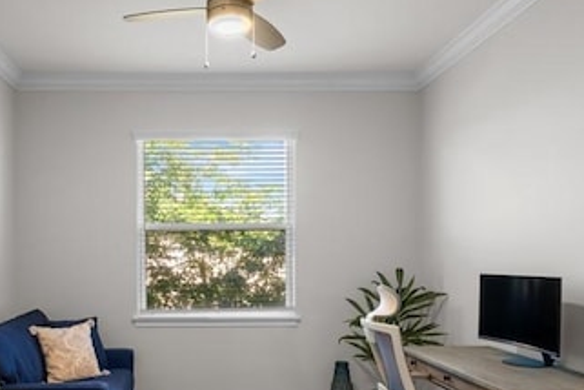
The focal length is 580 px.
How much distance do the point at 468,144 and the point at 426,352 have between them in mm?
1458

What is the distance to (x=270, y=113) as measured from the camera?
4.67 meters

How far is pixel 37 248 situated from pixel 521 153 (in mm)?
3361

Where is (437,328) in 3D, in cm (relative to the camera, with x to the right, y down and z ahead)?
(103, 98, 435)

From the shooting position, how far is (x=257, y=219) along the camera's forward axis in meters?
4.65

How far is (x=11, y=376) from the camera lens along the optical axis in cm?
289

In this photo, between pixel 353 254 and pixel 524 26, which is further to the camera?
pixel 353 254

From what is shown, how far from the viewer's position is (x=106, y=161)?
4.40 m

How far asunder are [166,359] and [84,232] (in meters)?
1.19

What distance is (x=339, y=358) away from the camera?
4.57 meters

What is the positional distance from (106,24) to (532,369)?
2.96 meters

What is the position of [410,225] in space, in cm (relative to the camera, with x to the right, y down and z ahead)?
(91, 25, 480)

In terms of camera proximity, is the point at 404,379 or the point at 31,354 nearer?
the point at 404,379

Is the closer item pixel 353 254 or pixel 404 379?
pixel 404 379

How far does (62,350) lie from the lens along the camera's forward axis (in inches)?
136

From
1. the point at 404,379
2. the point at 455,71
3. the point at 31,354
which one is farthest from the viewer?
the point at 455,71

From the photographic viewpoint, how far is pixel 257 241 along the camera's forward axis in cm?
465

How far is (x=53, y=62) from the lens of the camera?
160 inches

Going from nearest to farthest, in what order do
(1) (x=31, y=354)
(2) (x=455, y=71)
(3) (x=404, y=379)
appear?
(3) (x=404, y=379), (1) (x=31, y=354), (2) (x=455, y=71)

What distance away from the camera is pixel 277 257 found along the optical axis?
4672mm

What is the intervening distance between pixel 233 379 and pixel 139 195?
5.36 feet

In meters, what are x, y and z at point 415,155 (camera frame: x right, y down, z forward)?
(0.95, -0.29, 4.87)

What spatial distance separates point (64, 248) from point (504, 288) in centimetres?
306
